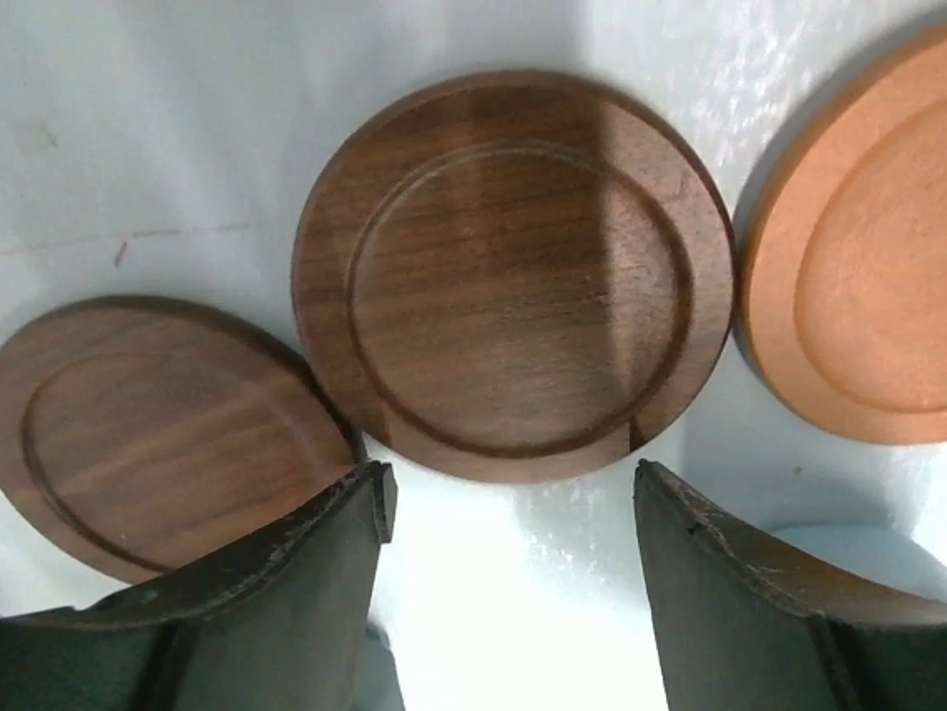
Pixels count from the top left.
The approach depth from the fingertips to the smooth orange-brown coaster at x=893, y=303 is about 2.0 cm.
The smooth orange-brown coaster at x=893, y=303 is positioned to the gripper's right.
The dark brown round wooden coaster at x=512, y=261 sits 5.2 cm from the gripper's fingertips.
